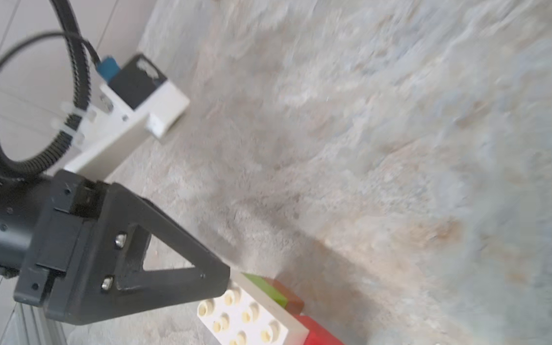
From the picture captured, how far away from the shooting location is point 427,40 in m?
0.226

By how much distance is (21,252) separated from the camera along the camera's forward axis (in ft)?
0.553

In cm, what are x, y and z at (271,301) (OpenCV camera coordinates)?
(-0.3, 7.0, 18.7)

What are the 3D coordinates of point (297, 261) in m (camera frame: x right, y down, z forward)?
(0.014, 0.061, 0.235)

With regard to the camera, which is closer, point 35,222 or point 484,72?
point 35,222

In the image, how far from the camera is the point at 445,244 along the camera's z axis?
18.0cm

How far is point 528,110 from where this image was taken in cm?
17.8

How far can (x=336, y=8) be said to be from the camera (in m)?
0.291

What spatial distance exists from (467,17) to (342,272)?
0.164m

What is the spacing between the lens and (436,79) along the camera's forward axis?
0.702ft

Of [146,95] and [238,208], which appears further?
[238,208]

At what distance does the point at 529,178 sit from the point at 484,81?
0.189 feet

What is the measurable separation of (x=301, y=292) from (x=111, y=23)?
0.598 meters

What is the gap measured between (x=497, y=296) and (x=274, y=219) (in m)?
0.148

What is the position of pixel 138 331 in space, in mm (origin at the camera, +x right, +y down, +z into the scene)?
(-146, 156, 329)

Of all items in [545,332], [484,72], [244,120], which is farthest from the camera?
[244,120]

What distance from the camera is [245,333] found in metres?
0.175

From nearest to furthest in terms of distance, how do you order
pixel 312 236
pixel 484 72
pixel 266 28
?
pixel 484 72 < pixel 312 236 < pixel 266 28

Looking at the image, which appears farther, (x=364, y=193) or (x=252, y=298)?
(x=364, y=193)

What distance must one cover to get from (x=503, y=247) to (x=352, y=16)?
19.2cm

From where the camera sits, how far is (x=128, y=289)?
176 mm

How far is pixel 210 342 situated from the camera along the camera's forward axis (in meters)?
0.262

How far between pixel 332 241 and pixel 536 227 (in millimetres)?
106
